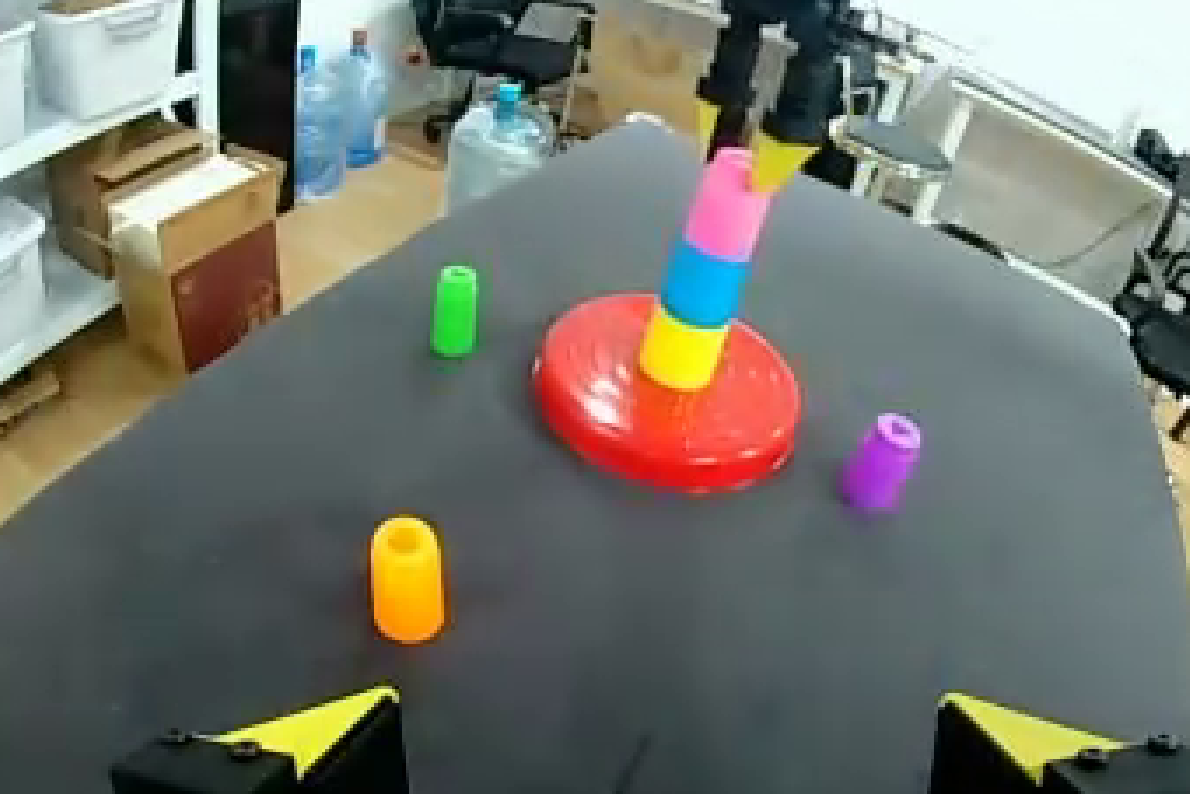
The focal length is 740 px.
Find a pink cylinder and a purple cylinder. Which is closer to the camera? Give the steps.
Pink cylinder: pixel (733, 211), depth ≈ 38.7 cm
Purple cylinder: pixel (880, 466), depth ≈ 43.1 cm
Depths: 38.7 < 43.1
Closer to the camera: pink cylinder
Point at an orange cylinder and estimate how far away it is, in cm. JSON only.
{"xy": [407, 547], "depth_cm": 28.8}
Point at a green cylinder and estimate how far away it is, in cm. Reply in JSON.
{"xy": [460, 285], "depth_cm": 43.2}
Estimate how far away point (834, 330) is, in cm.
60.8
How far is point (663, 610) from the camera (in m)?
0.35
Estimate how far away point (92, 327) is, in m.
1.32
